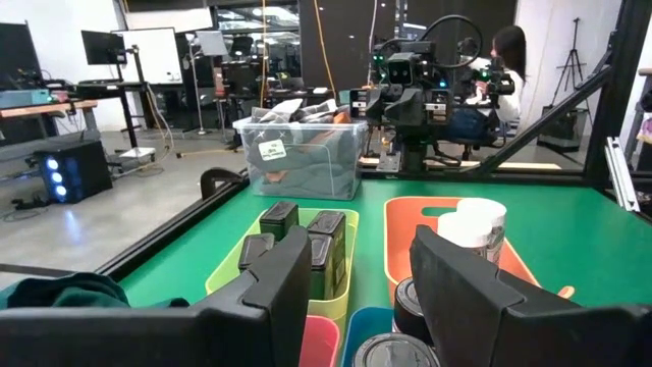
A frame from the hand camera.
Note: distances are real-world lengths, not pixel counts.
> Work out how far the spot at pixel <107, 302> is from the spot at pixel <576, 175>.
Roughly 84.9 centimeters.
> Estimate the distance between the camera and the spot at pixel <572, 55>.
400.5 centimeters.
> Depth-wise, the spot at pixel <389, 158> or the spot at pixel <251, 158>: which comes first?
The spot at pixel <251, 158>, it seems.
> Has the spot at pixel <576, 175> got more than 30 centimeters of space between it and the camera? True or false?
True.
> Need depth of the spot at pixel <464, 294> from the camera.
Roughly 7.2 centimeters from the viewpoint.
> Say how far the spot at pixel <389, 158> is from the spot at pixel <464, 294>.
About 78.2 centimeters.
> What is the distance between the camera and the spot at pixel <107, 302>?
30.9 centimeters or so.
